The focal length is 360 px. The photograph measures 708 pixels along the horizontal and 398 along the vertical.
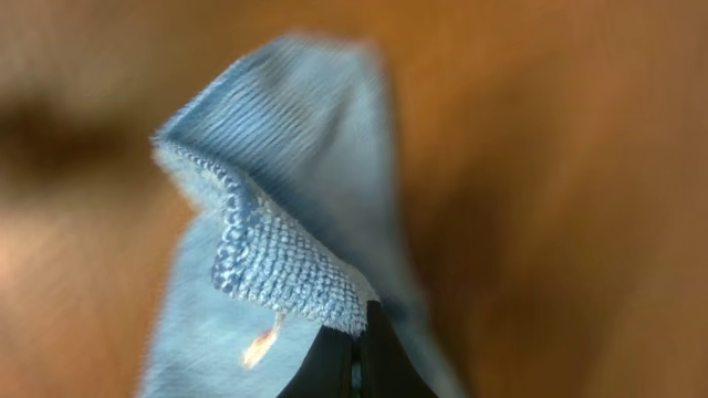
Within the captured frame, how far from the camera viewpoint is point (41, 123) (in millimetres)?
142

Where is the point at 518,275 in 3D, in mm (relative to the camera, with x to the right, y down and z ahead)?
(101, 47, 216)

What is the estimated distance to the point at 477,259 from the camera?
20.6 centimetres

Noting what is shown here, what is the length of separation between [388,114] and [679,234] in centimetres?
23.9

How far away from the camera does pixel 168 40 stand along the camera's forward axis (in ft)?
0.501

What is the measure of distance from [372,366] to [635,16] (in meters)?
0.284

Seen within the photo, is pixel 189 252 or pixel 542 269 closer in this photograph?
pixel 189 252

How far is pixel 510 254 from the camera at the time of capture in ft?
0.698

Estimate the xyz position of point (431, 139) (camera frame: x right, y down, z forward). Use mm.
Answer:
(43, -31, 192)

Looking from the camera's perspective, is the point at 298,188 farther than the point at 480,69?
No

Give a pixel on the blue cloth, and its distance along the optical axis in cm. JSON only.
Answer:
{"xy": [300, 188], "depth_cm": 17.3}

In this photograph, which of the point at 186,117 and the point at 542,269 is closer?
the point at 186,117

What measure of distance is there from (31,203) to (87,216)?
0.020 m

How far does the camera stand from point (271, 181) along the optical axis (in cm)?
16.8

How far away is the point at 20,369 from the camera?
14.6cm

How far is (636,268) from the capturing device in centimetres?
24.5

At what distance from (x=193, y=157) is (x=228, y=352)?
9.1 cm

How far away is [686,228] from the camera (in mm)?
257
